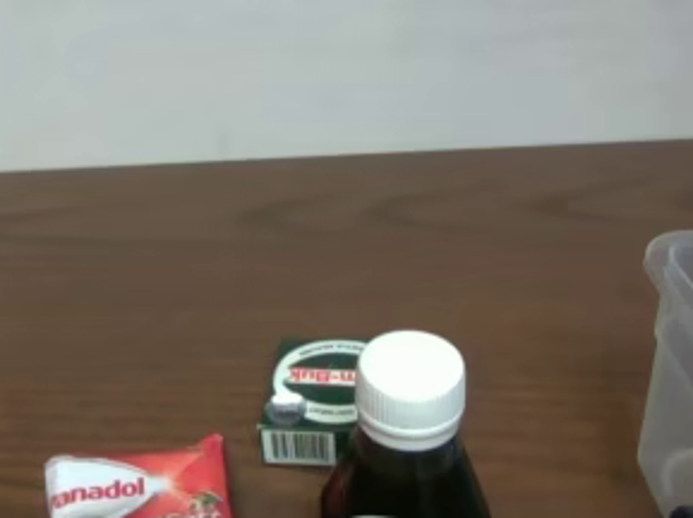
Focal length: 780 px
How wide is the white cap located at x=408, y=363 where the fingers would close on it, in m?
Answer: 0.029 m
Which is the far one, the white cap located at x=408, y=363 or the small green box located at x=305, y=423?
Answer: the small green box
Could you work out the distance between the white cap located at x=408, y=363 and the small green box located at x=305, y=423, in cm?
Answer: 11.7 cm
